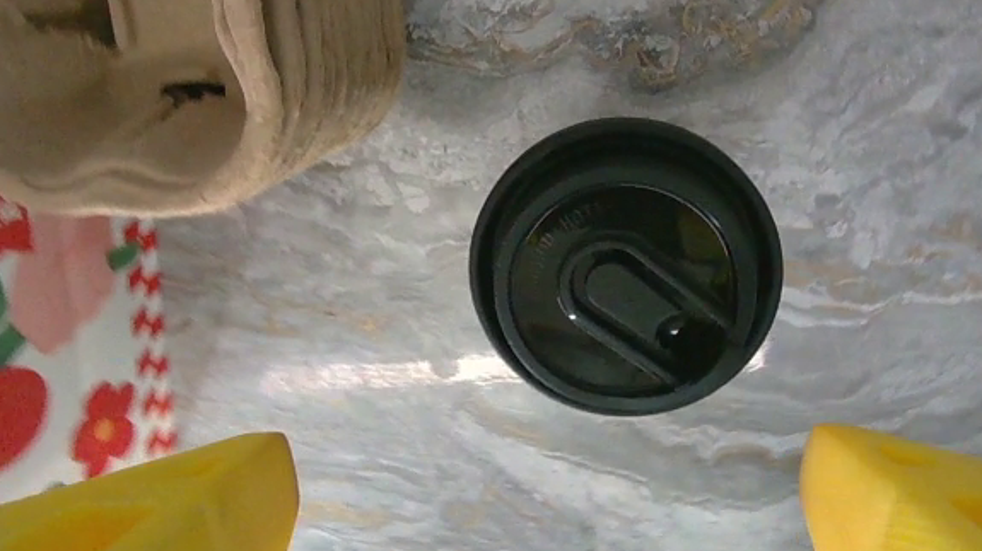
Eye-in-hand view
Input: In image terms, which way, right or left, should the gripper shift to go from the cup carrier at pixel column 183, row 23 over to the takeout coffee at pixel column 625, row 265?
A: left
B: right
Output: B
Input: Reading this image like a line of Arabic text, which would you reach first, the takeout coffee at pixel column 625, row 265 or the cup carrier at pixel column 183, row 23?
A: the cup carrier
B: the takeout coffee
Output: B
